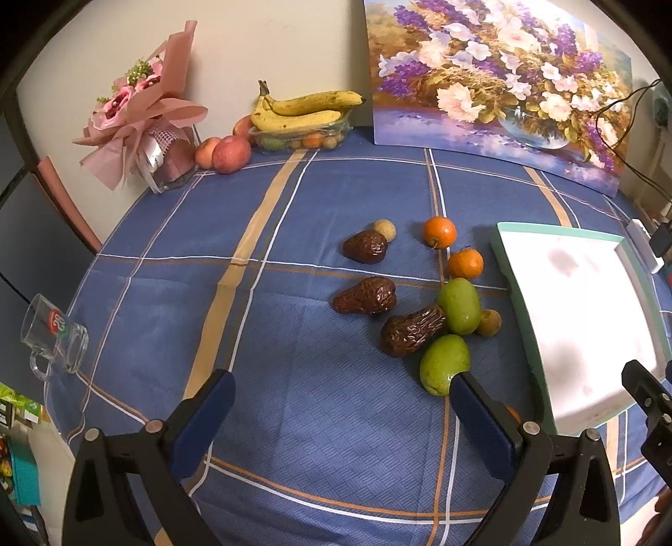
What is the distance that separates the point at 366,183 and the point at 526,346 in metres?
0.286

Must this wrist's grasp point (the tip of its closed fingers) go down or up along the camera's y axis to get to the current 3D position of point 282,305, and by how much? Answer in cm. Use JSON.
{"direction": "up", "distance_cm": 2.5}

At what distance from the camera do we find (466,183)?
0.322 meters

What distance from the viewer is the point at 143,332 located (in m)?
0.247

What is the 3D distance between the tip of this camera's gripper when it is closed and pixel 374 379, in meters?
0.082

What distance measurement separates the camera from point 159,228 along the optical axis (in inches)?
13.99

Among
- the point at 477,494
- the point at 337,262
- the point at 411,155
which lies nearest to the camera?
the point at 477,494

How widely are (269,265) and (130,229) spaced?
371mm

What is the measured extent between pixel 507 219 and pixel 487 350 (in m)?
0.189

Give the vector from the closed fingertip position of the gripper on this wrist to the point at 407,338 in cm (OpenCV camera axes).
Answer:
(5.1, -0.2, 5.7)

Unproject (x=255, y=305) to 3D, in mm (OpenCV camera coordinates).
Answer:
(-84, 10, 250)

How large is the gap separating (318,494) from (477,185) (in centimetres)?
41.8

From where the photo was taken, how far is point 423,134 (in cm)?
37.4

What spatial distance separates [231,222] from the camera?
326 millimetres

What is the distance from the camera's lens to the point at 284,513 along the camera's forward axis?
143 mm

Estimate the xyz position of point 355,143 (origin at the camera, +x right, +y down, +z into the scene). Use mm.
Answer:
(28, -280, 418)

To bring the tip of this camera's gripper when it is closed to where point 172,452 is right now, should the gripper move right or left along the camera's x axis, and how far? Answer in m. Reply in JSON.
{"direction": "left", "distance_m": 0.049}

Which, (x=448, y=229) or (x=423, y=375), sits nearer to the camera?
(x=423, y=375)

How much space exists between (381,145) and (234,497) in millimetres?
529

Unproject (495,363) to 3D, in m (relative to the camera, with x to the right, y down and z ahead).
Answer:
(0.138, 0.060, 0.193)

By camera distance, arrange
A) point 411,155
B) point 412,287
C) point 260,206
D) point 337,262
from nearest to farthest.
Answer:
point 412,287 < point 337,262 < point 260,206 < point 411,155

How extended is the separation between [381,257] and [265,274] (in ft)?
0.405

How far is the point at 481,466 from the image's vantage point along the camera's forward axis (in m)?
0.147

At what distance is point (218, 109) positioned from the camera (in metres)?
0.432

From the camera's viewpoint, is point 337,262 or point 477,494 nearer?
point 477,494

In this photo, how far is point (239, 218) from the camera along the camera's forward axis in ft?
1.078

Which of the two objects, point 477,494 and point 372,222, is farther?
point 372,222
